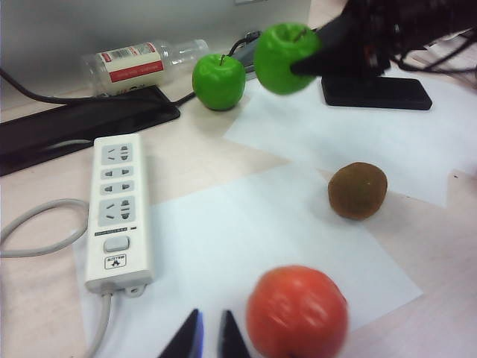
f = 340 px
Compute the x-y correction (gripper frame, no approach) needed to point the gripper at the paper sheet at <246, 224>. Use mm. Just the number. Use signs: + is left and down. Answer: [-8, 147]
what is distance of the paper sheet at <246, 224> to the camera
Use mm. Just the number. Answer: 377
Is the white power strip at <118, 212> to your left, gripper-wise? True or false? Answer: True.
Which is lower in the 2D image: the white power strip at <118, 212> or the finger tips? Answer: The finger tips.
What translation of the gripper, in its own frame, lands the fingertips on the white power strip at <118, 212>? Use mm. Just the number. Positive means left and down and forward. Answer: [119, 114, 214]
